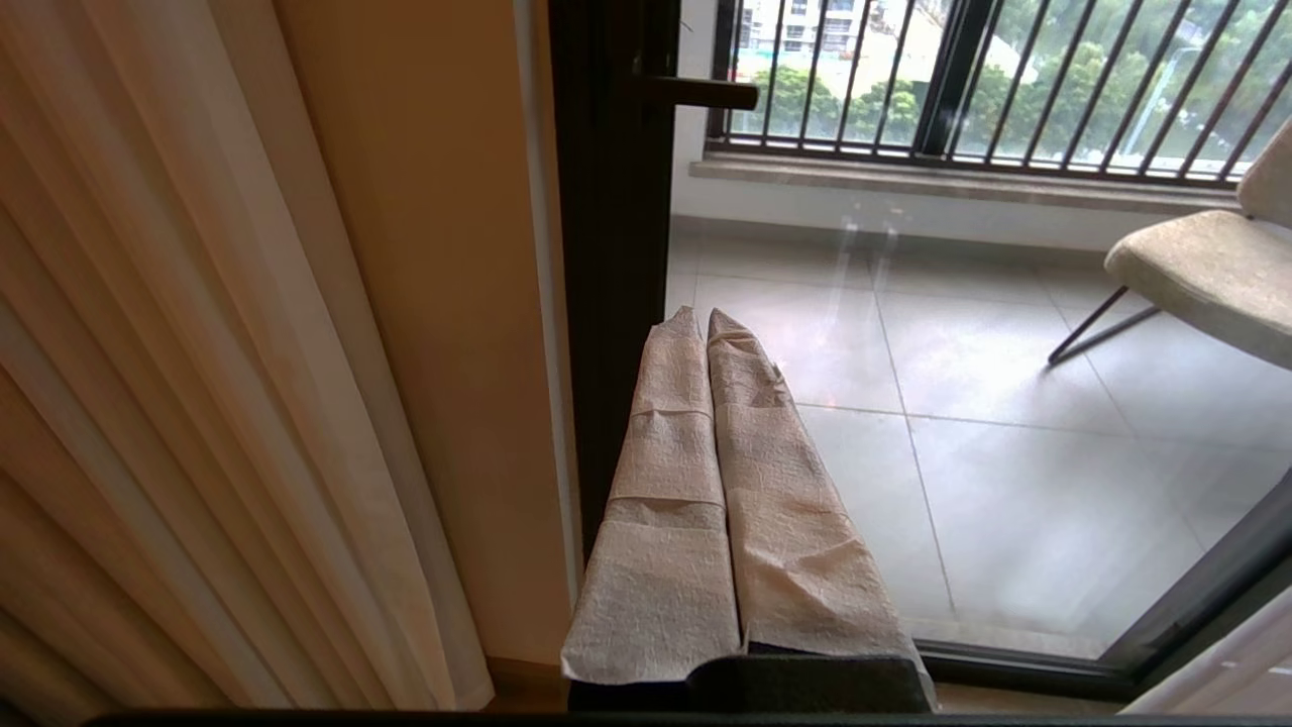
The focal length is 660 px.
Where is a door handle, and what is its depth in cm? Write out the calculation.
Position in the image: (661, 89)
Edge pixels: (638, 88), (757, 97)
Span in pixels = sqrt((757 - 638)^2 + (97 - 88)^2) = 119 px
True span ≈ 9.1 cm
Depth = focal length * true span / span in pixels = 660 * 9.1 / 119 = 50.5 cm
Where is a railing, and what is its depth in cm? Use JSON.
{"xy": [912, 57], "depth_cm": 180.3}
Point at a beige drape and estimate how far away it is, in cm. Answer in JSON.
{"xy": [226, 568], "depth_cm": 69.9}
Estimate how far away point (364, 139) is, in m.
0.53
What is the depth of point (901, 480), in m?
1.52
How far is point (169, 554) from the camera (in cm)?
65.2
